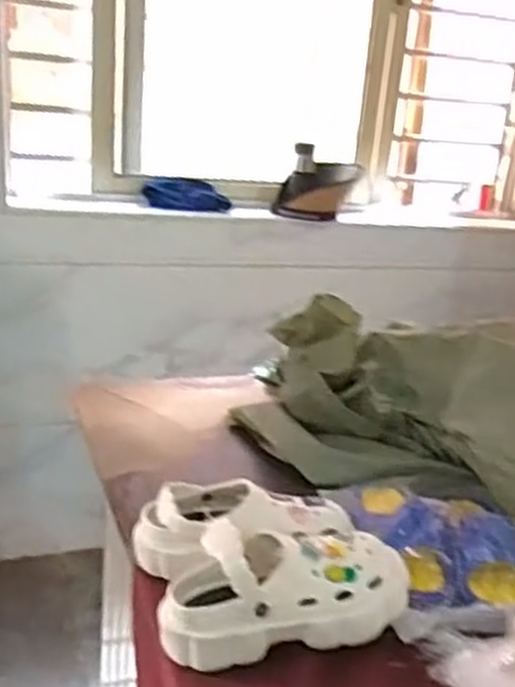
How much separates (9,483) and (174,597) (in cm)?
123.5

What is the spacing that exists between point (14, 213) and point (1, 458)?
1.922 feet

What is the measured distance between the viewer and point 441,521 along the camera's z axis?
0.909m

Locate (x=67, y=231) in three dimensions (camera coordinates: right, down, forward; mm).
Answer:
(-402, -237, 1747)

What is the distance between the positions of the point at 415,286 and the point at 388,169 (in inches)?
11.93

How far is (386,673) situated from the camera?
77.3 centimetres

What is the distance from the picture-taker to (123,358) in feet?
6.213

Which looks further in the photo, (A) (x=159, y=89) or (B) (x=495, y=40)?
(B) (x=495, y=40)

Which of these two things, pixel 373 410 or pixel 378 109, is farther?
pixel 378 109

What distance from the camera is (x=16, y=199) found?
67.13 inches

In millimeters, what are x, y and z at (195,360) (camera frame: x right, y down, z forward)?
(-145, 41, 1897)

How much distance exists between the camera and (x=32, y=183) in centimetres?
178.1

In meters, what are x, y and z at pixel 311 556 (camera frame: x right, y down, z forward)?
(0.056, 0.223, 0.819)

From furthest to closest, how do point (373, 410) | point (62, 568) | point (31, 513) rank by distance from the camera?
point (31, 513) → point (62, 568) → point (373, 410)

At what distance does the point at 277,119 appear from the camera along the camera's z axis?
1874 millimetres

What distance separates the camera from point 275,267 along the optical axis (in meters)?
1.856

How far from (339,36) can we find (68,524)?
4.347ft

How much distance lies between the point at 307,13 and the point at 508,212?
0.721m

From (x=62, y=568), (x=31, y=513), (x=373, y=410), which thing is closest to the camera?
(x=373, y=410)

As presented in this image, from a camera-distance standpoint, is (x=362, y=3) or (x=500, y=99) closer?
(x=362, y=3)

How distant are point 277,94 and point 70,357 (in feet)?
2.511

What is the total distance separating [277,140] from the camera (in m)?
1.871

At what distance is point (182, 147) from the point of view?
6.063ft
